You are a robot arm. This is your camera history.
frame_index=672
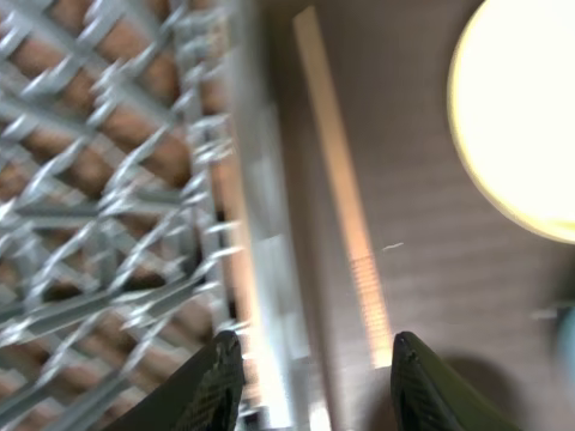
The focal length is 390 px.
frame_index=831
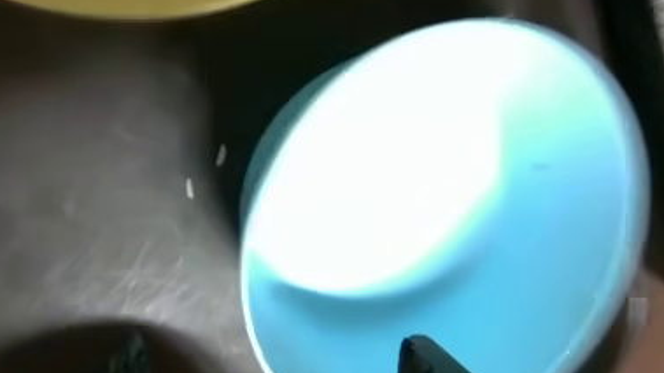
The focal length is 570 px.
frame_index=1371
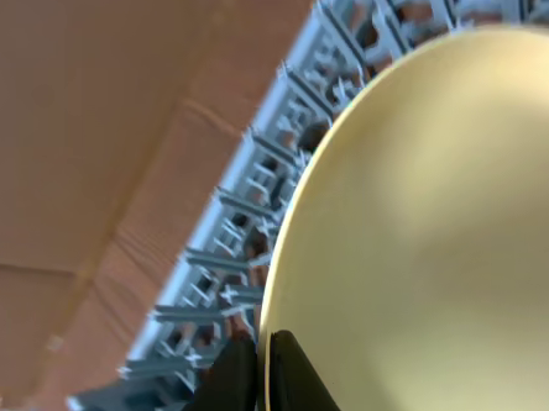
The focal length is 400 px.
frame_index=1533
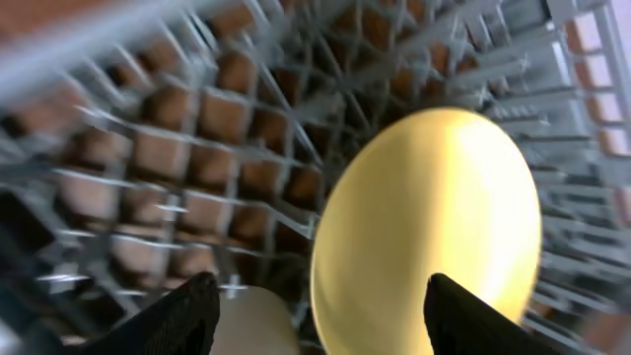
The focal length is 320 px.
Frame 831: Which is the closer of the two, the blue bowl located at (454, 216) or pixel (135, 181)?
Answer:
Pixel (135, 181).
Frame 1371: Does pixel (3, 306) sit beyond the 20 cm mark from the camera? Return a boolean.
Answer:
True
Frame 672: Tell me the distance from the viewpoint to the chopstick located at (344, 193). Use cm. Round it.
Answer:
25 cm.
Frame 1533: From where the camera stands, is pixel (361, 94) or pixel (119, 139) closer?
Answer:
Pixel (119, 139).
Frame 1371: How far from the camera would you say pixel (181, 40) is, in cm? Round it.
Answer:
48 cm.
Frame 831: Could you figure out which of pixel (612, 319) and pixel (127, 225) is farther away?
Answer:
Pixel (612, 319).
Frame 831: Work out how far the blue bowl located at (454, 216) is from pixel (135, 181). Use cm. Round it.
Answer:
11 cm.
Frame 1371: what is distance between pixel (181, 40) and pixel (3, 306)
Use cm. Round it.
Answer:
38 cm.
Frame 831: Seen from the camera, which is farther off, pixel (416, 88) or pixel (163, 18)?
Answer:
Pixel (416, 88).
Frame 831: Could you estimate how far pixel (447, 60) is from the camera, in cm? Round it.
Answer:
18 cm.
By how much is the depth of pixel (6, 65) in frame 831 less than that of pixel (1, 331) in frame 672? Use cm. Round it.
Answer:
11 cm.
